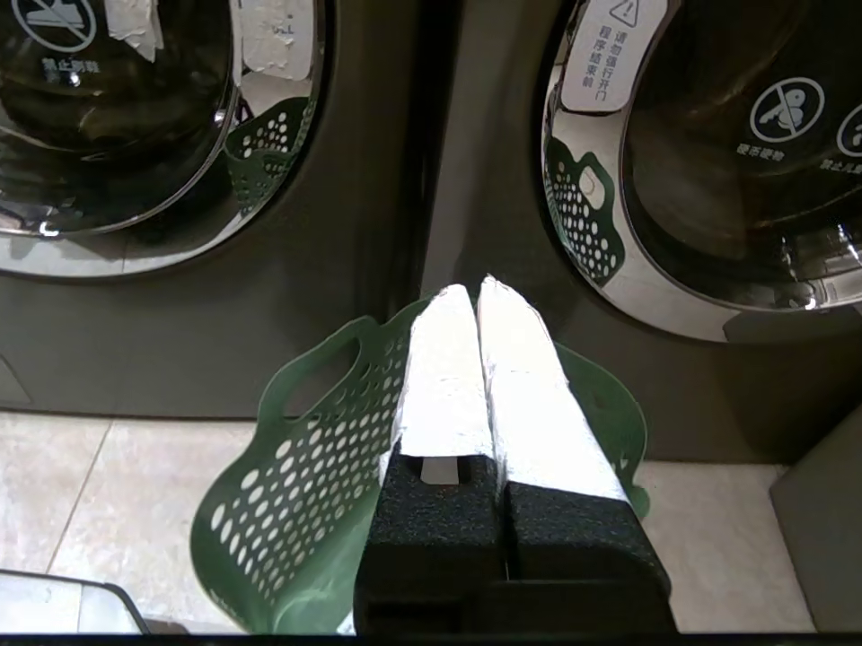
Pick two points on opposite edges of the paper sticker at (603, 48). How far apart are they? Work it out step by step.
Actual size ≈ 5.1 cm
Opposite edges: (575, 37), (639, 64)
Apparent size = sqrt((639 - 575)^2 + (64 - 37)^2) = 69 px
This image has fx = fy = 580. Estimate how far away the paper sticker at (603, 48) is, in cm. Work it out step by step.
Distance from the camera = focal length * actual size / apparent size = 580 * 5.1 / 69 = 42.9 cm
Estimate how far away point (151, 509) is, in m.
0.742
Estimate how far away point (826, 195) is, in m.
0.509
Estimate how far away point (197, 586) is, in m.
0.690
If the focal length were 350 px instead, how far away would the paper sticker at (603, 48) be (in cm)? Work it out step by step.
Distance from the camera = focal length * actual size / apparent size = 350 * 5.1 / 69 = 25.9 cm
